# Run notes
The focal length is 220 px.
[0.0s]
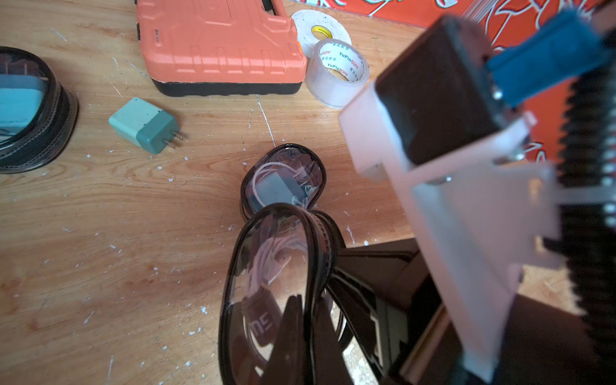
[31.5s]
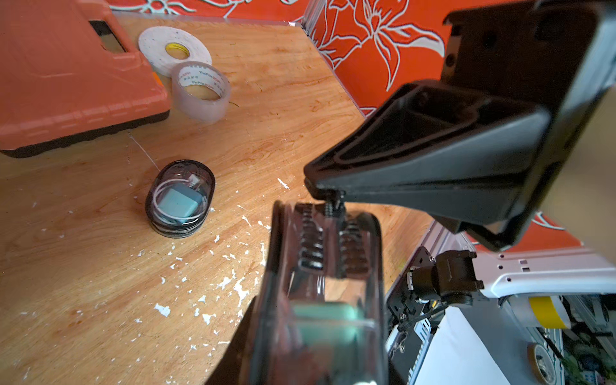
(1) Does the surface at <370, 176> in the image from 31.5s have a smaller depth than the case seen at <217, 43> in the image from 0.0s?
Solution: Yes.
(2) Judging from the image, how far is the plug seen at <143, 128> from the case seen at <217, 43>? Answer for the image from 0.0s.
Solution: Around 12.3 cm.
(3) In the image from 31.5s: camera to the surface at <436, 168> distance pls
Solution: Around 7.7 cm.
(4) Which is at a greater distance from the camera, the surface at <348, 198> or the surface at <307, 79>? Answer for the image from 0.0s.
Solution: The surface at <307, 79>.
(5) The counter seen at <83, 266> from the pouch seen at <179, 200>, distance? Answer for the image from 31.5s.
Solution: Around 11.9 cm.
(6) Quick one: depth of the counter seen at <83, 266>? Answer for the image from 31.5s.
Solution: Around 25.3 cm.
